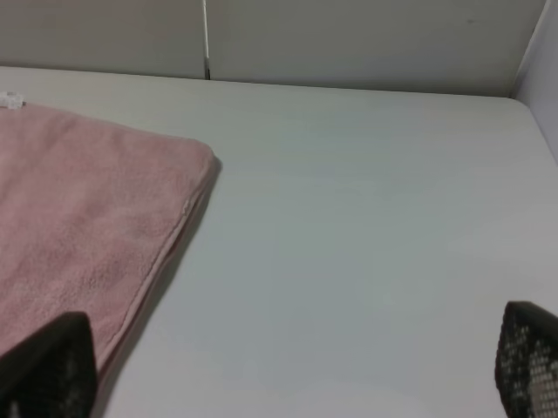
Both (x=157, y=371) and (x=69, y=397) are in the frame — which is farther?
(x=157, y=371)

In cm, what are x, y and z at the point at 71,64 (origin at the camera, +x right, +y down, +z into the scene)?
(-27.3, -19.3, 69.7)

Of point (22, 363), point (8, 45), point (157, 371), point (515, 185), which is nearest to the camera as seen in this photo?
point (22, 363)

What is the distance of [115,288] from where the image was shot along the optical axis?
43.9 cm

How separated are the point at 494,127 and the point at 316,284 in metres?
0.34

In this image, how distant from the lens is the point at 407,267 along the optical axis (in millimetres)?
487

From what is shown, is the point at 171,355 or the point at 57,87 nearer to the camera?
the point at 171,355

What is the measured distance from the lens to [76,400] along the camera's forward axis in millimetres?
100

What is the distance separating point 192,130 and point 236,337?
0.898 feet

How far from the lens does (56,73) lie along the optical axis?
0.67 m

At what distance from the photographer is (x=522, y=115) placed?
2.212ft

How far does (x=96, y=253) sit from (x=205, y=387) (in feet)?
0.51

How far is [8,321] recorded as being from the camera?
0.42 metres

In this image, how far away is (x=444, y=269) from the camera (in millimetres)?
488

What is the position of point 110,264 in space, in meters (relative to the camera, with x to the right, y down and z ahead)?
(-0.145, 0.045, 0.454)

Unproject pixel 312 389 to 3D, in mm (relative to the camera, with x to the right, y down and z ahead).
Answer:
(24, 133, 398)

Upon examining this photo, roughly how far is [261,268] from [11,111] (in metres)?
0.35

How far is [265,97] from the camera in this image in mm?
665

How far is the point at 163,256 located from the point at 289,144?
0.21 metres

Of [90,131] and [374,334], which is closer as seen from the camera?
[374,334]

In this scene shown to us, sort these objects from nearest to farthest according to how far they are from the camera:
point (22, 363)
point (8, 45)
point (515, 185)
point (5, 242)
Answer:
point (22, 363)
point (5, 242)
point (515, 185)
point (8, 45)

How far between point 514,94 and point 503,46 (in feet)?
0.26

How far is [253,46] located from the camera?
679 millimetres
